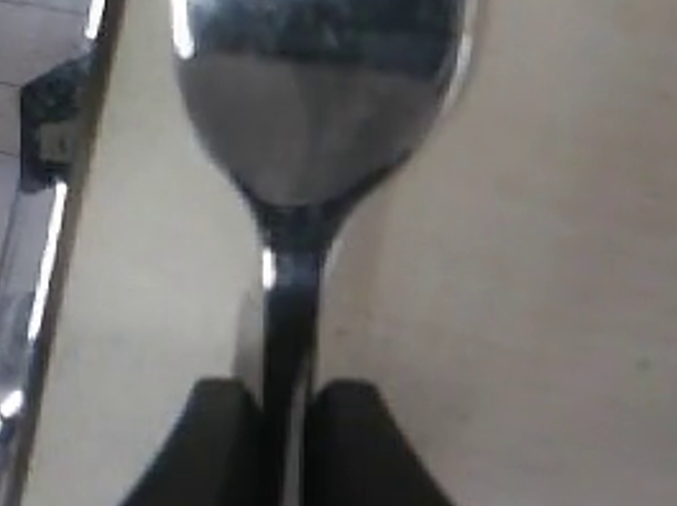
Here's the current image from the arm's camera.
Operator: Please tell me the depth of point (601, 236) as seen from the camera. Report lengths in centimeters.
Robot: 12.0 cm.
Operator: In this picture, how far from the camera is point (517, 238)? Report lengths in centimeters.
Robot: 12.1 cm.
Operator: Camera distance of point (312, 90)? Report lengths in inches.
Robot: 4.2 in.
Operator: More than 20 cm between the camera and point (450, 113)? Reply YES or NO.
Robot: NO.
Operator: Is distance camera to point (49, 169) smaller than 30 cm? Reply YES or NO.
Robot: YES.
